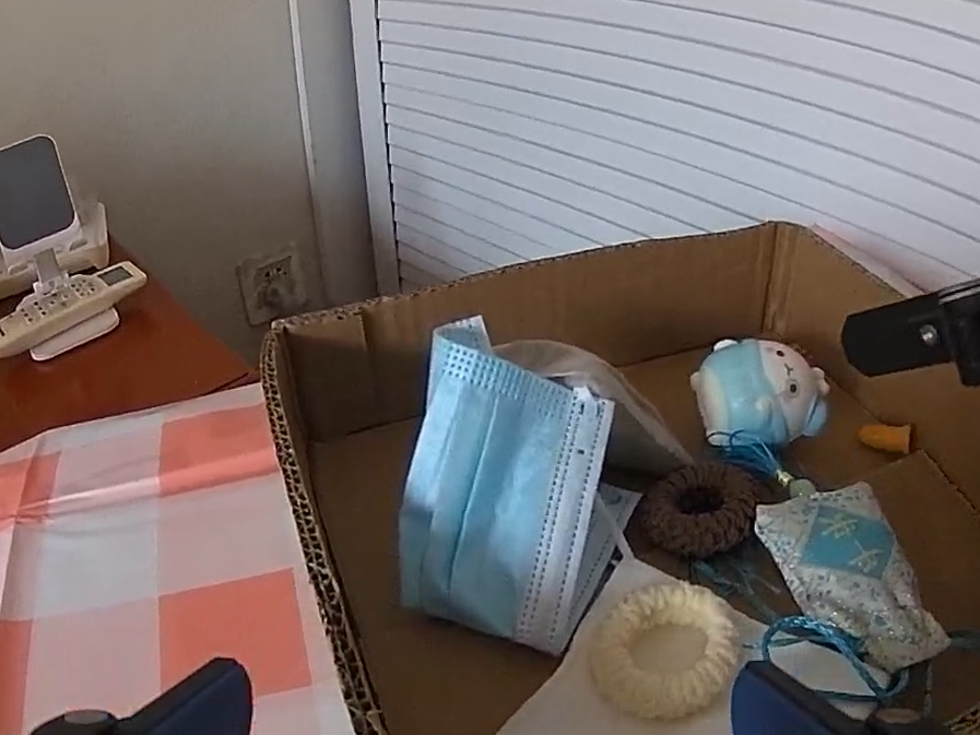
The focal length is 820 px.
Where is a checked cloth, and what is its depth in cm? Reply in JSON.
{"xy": [108, 575], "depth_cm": 30.5}
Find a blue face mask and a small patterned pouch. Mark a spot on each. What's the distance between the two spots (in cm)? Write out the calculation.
Blue face mask: pixel (492, 498), depth ≈ 25.3 cm
Small patterned pouch: pixel (852, 580), depth ≈ 24.0 cm
Difference in the image plane ≈ 11.8 cm
Depth difference = 25.3 - 24.0 = 1.3 cm
Total distance = √(difference in the image plane² + depth difference²) = √(11.8² + 1.3²) = 11.9 cm
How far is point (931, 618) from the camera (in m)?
0.236
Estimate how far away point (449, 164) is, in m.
0.816
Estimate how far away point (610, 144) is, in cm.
63.6
